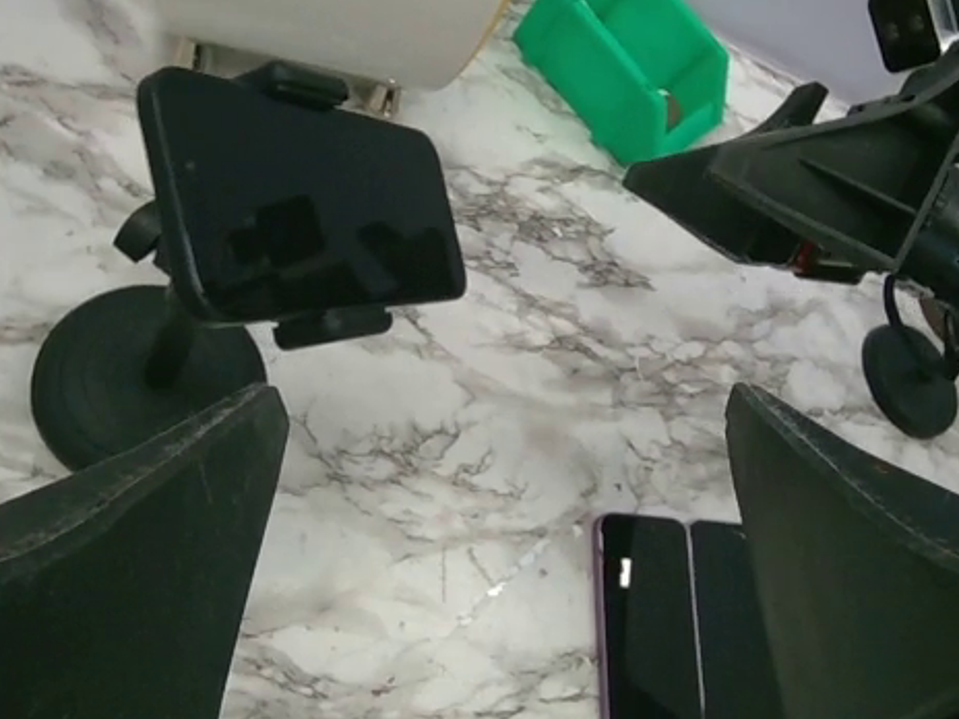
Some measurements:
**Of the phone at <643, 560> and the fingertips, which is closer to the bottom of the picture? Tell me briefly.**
The phone at <643, 560> is closer to the bottom edge than the fingertips.

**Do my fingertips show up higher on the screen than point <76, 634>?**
yes

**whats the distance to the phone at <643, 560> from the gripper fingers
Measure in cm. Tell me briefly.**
approx 40.9 cm

